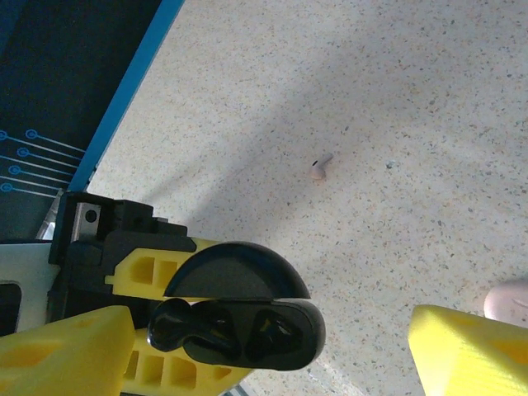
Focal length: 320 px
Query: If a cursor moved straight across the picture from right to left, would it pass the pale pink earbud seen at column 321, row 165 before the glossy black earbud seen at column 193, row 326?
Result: yes
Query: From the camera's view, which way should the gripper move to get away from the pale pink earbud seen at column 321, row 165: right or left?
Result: left
